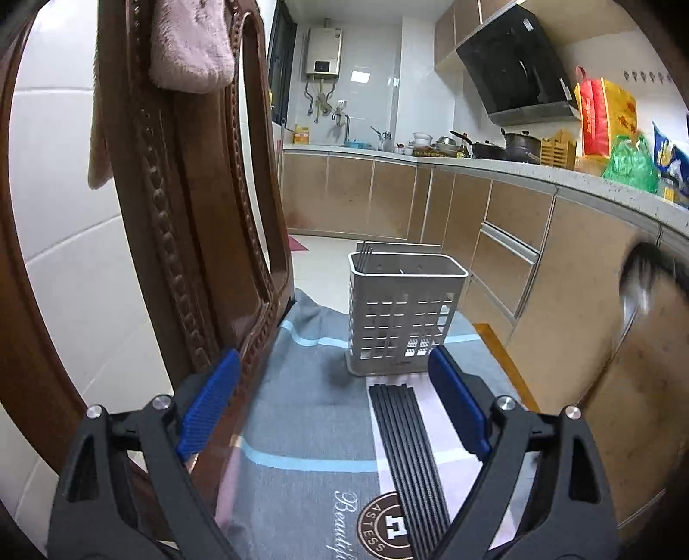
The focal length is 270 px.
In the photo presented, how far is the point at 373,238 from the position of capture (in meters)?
2.334

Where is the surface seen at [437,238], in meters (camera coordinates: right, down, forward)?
(0.666, -0.252, 1.582)

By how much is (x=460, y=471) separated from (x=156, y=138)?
393mm

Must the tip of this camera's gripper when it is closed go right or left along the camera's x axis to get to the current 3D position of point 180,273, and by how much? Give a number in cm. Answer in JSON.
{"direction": "left", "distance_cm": 10.1}

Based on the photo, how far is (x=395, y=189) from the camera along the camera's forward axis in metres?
2.126

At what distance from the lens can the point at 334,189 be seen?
2.158m

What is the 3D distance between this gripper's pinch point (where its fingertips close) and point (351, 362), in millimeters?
240

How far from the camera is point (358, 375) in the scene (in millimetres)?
349

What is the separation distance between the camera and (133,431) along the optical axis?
5.3 centimetres

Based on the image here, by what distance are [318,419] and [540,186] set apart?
0.901 metres

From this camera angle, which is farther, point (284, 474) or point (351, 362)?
point (351, 362)

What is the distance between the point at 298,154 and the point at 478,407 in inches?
89.24

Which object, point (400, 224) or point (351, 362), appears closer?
point (351, 362)

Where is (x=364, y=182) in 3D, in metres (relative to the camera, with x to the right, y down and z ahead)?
(0.261, -0.805, 2.114)

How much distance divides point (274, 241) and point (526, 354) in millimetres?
833

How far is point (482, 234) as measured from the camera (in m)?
1.021

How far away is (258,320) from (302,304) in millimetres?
169

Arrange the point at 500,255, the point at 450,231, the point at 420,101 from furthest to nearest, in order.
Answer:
the point at 420,101 → the point at 450,231 → the point at 500,255

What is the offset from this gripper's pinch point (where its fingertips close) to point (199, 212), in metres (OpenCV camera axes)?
(-0.103, -0.086, 0.052)

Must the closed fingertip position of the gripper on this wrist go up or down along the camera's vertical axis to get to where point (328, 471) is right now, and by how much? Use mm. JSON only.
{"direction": "down", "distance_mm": 161}

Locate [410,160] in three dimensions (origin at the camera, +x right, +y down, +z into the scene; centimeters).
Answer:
(64.2, -97.9, 198.9)

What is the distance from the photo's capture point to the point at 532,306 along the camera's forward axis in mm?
672

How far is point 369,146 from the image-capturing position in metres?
2.107

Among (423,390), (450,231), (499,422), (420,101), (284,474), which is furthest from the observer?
(420,101)

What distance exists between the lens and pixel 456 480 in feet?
0.637

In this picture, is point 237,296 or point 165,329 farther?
point 237,296

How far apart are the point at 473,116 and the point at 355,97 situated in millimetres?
1156
